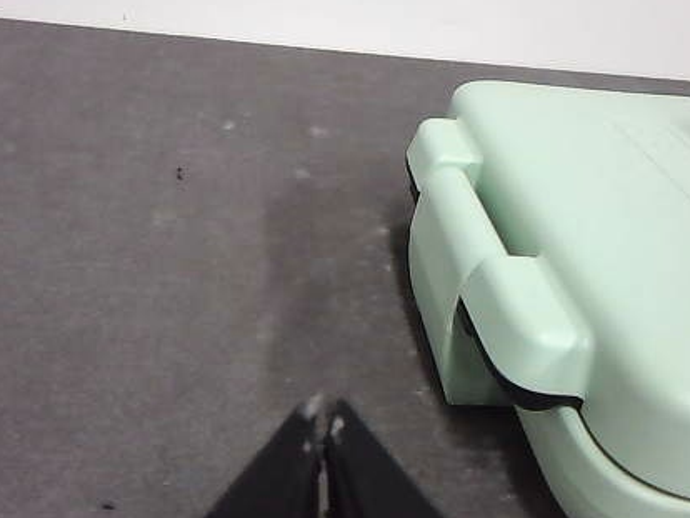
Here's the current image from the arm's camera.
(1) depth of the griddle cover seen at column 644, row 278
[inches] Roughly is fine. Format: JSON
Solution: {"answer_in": 10}
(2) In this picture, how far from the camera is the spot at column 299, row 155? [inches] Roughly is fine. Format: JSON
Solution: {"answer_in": 20}
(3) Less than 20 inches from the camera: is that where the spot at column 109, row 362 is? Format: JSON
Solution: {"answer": true}
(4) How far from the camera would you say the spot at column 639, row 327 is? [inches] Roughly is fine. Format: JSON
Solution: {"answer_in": 9}
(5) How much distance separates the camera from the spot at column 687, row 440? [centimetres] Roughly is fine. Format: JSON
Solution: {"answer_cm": 20}
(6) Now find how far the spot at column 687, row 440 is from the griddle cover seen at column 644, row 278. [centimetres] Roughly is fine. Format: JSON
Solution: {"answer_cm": 6}
